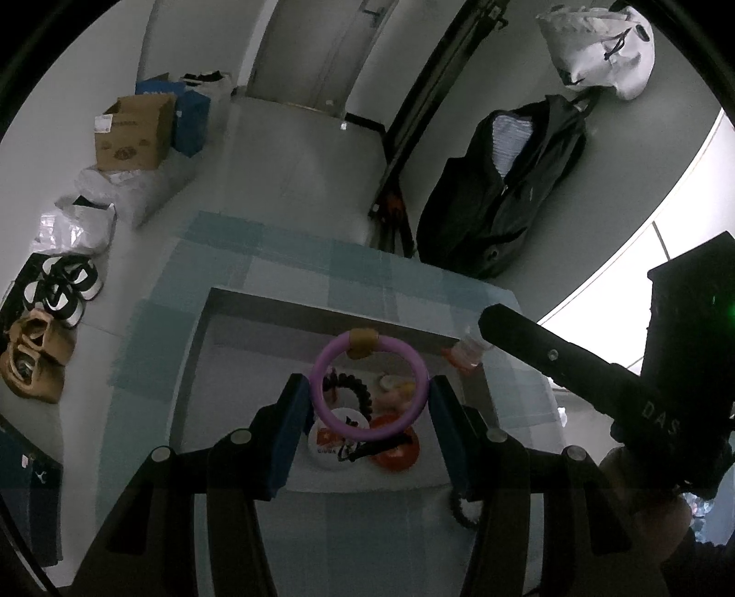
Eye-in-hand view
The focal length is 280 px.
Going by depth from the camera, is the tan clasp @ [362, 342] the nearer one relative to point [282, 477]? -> No.
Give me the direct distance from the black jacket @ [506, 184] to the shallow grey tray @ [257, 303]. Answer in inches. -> Approximately 18.7 in.
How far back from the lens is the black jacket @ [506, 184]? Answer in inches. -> Approximately 16.8 in.
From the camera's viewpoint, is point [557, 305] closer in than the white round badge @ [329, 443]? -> No.
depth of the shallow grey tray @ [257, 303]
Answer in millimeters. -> Approximately 148 mm.
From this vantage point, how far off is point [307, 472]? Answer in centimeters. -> Approximately 15.2 cm.
